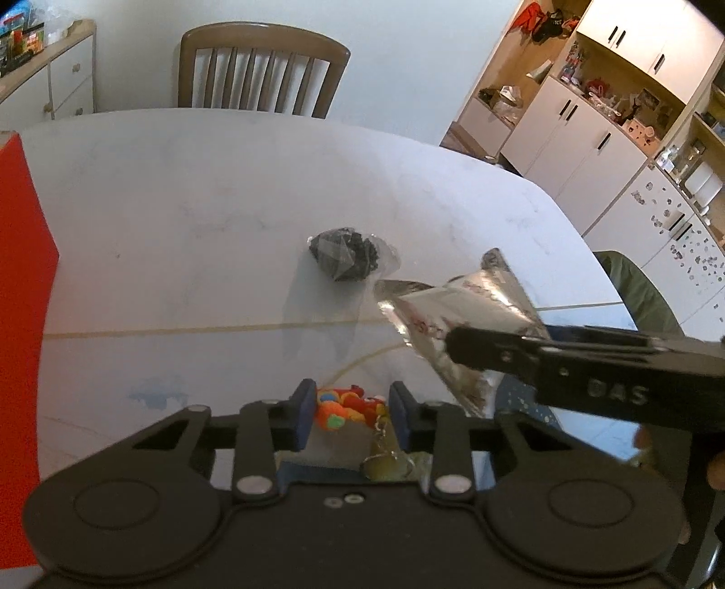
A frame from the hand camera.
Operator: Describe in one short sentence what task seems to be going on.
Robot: A gripper seems to be picking up a small colourful object from a table.
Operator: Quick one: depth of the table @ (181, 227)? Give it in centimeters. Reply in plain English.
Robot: Roughly 22.6 centimetres from the viewpoint.
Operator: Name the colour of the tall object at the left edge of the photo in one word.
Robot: Red
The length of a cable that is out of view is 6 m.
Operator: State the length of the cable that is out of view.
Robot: 6 m
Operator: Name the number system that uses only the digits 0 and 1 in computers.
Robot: The binary system
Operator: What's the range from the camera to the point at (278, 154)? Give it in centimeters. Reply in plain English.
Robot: I'd estimate 31.3 centimetres.
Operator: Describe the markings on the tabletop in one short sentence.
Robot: The pale tabletop has faint marbling and a thin tan line running across it.
